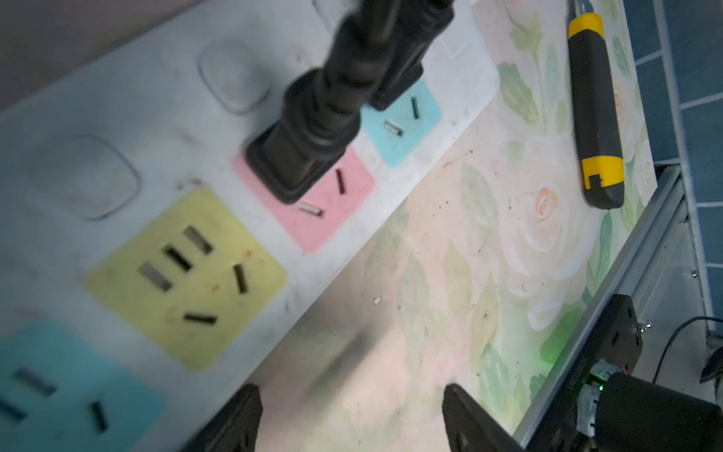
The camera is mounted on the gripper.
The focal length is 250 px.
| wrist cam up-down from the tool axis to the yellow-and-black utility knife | up 3.4 in |
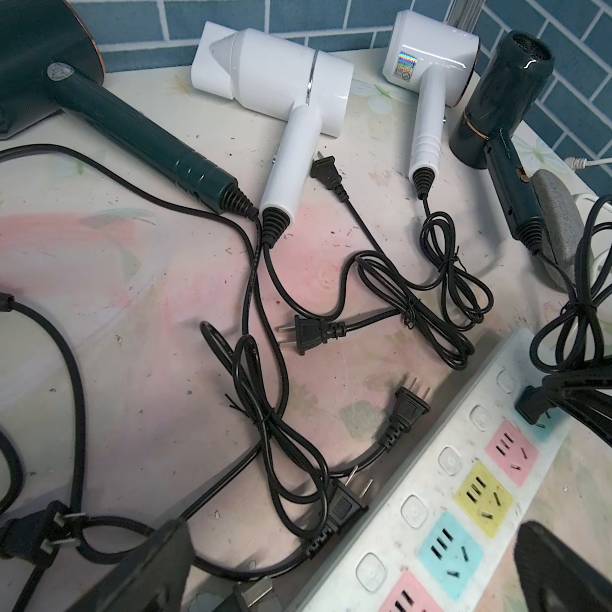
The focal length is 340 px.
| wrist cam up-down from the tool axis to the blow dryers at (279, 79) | up 5.5 in |
